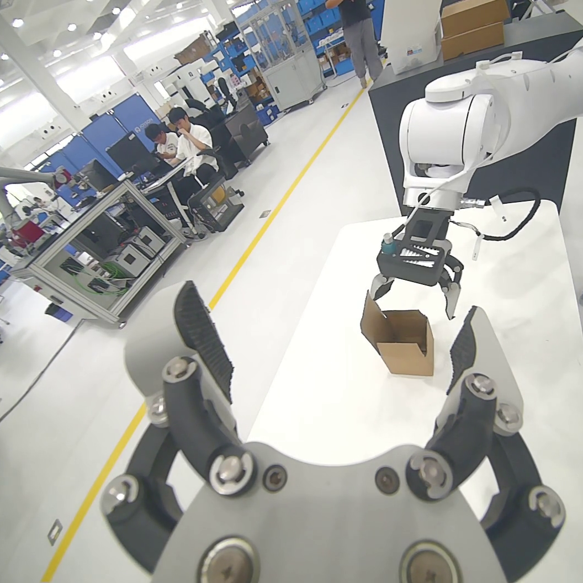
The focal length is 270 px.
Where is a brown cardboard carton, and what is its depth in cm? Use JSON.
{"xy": [490, 35], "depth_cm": 83.0}
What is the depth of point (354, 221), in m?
2.131
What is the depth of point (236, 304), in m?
2.065
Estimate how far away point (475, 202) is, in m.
0.325
